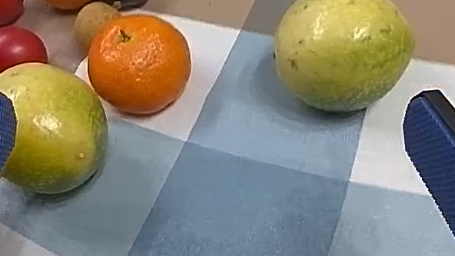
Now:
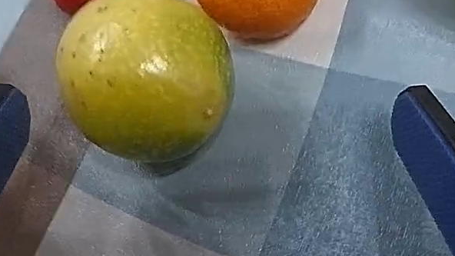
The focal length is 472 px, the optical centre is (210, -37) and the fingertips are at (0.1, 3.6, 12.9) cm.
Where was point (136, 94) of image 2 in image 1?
[30, 136]
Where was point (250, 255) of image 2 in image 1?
out of view
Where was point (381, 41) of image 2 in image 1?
[231, 124]
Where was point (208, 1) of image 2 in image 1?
[96, 80]
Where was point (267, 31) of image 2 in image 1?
[138, 108]
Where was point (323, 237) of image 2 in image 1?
out of view
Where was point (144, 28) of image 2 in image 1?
[40, 91]
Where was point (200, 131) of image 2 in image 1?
[75, 170]
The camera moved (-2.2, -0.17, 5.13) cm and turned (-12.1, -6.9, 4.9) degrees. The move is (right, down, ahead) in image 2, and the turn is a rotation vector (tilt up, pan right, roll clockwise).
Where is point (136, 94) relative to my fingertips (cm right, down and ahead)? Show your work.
In image 1: (30, 136)
Lens distortion: too large to triangulate
Depth by eye ≈ 11.8 cm
Right of the camera = (x - centre x) · depth / focal length = (136 - 210) · 11.8 / 472 = -1.9 cm
Down from the camera = (y - centre y) · depth / focal length = (94 - (-37)) · 11.8 / 472 = 3.3 cm
From the fingertips = (right, down, depth) - fingertips = (-1.9, 3.3, 11.8) - (0.1, 3.6, 12.9) = (-2.0, -0.3, -1.1) cm
Is that point where the fingertips would close? maybe
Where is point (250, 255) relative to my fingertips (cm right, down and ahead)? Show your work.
In image 1: out of view, so can't triangulate
Depth by eye ≈ 12.1 cm
Right of the camera ≈ 1.2 cm
Down from the camera ≈ 8.7 cm
From the fingertips = (right, down, depth) - fingertips = (1.2, 8.7, 12.1) - (0.1, 3.6, 12.9) = (1.1, 5.1, -0.8) cm
Is that point where the fingertips would close? no
